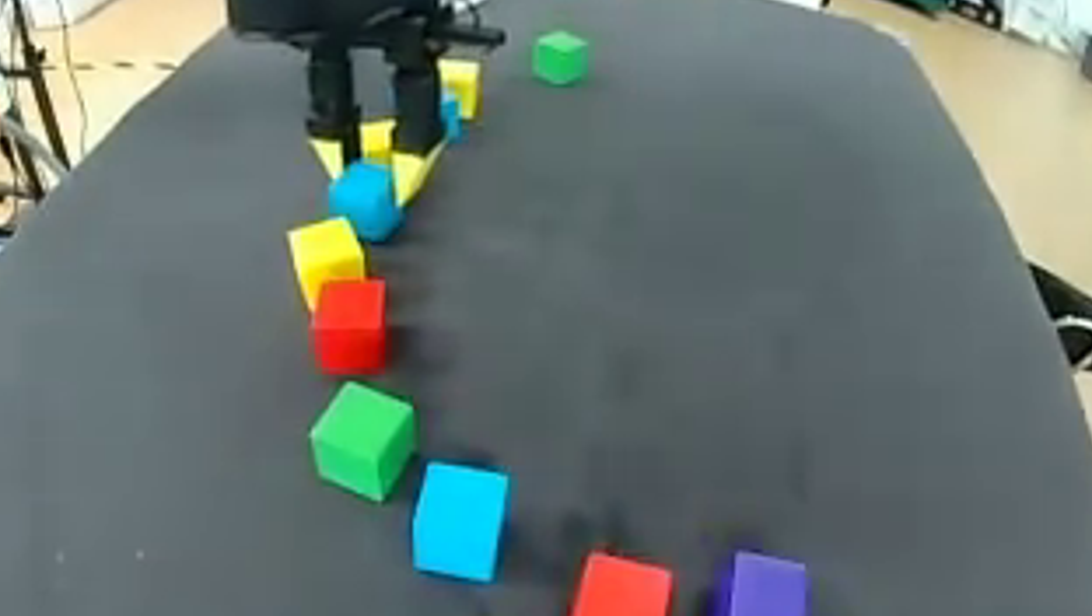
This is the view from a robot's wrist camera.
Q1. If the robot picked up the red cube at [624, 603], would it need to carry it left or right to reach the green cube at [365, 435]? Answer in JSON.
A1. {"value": "left"}

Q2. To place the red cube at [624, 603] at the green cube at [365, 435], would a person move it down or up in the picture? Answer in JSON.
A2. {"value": "up"}

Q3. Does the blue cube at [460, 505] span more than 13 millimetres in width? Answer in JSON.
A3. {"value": true}

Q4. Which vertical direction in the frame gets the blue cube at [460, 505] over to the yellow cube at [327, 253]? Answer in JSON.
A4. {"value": "up"}

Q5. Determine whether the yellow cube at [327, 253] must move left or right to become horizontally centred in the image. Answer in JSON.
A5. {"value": "right"}

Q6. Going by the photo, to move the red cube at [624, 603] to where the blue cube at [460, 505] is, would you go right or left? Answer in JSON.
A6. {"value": "left"}

